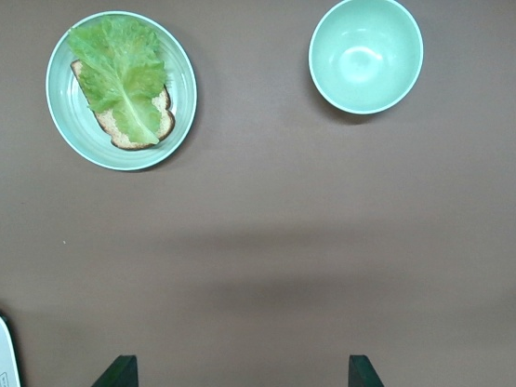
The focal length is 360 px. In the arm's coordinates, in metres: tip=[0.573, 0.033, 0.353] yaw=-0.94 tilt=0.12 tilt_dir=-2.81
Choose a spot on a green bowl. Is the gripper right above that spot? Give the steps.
Green bowl: at (366, 46)
Where the gripper would land: (268, 220)
Error right in the image: about 0.131 m
Error up in the image: about 0.229 m
Image right, in the arm's axes = (cos(yaw), sin(yaw)) = (cos(-0.94), sin(-0.94)) = (0.590, -0.808)
Image up, in the arm's axes = (-sin(yaw), cos(yaw)) = (0.808, 0.590)
Move = error right * image right + error up * image up = 0.131 * (0.590, -0.808) + 0.229 * (0.808, 0.590) = (0.262, 0.029) m
Target = tip + move = (0.573, 0.033) + (0.262, 0.029) = (0.835, 0.062) m
Distance to move = sqrt(0.262^2 + 0.029^2) = 0.264 m
Lined up (within 0.02 m)? 0.264 >= 0.02, so no
